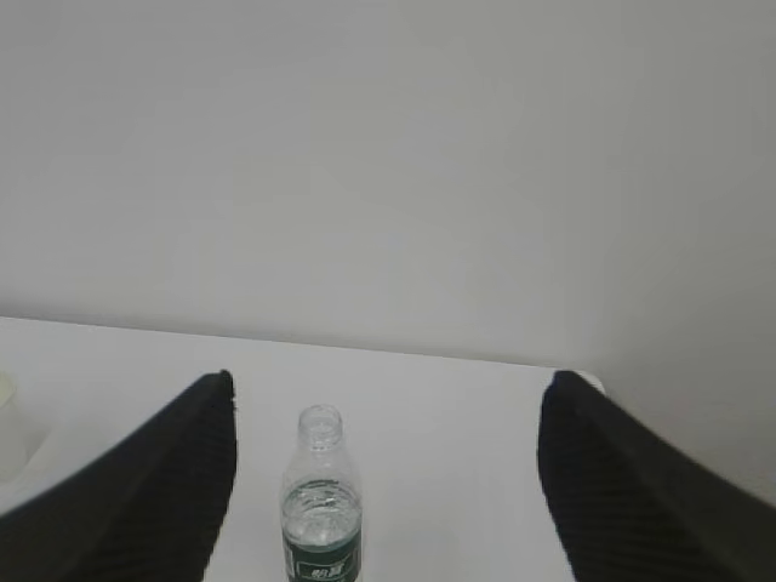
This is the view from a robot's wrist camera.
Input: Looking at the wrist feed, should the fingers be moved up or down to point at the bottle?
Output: Down
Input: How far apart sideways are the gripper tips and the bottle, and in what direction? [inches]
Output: Left 1.4 inches
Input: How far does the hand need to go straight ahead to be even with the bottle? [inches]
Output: 7.0 inches
